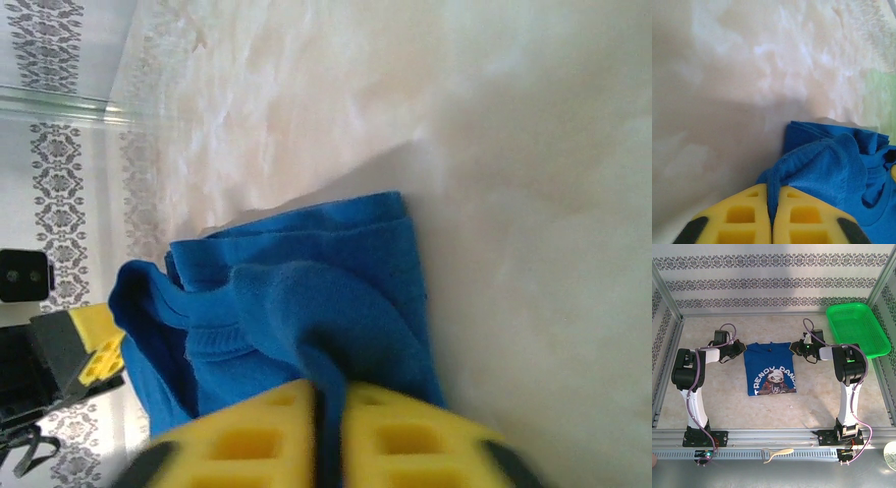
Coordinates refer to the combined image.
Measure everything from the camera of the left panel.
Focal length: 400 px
(1) In the image from the wrist camera, what shift lines the gripper up on the t-shirt at column 305, row 295? Answer in cm. Roughly is fine. Just the number. Count right and down as positive.
Solution: [-1, -2]
(2) How far is it, along the gripper's heading, from the fingertips to the t-shirt at column 305, row 295? Answer in cm. Roughly is fine. Just the number.
Solution: 1
